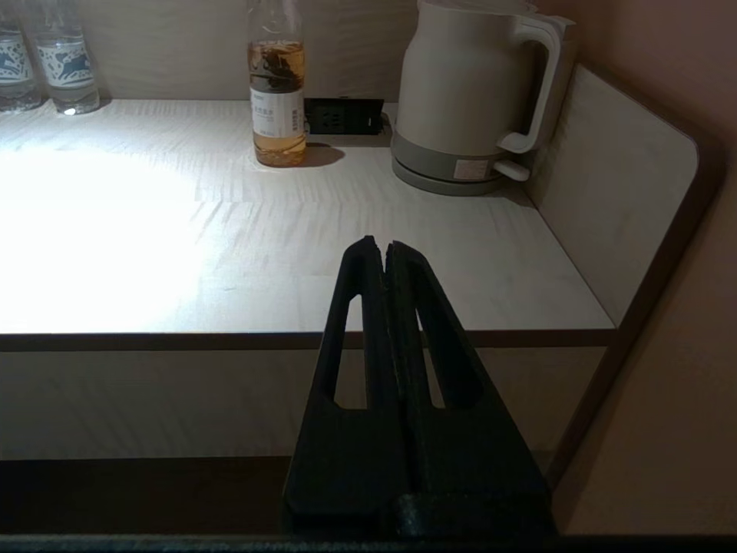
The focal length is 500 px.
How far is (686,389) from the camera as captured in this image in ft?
1.251

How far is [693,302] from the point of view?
37.0cm

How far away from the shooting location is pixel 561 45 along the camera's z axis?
0.438m

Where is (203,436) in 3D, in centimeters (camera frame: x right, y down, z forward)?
(-15.1, 14.6, 44.6)

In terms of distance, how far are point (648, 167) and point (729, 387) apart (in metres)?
0.163

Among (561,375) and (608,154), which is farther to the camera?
(561,375)

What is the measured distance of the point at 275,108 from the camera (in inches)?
21.69

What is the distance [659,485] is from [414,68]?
0.449 meters

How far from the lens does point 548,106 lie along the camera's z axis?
0.473m

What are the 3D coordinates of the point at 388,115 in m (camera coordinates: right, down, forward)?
(0.030, -0.239, 0.736)

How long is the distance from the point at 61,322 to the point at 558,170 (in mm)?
465

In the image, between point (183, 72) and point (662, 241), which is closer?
point (662, 241)

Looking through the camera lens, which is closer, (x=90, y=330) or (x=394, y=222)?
(x=90, y=330)

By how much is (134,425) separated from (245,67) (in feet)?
1.801

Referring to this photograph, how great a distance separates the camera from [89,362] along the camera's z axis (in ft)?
1.244

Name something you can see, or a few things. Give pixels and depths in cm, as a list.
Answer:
- kettle [468, 92]: 49.7 cm

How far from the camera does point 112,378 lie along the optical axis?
390 millimetres

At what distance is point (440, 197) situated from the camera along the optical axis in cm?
55.8
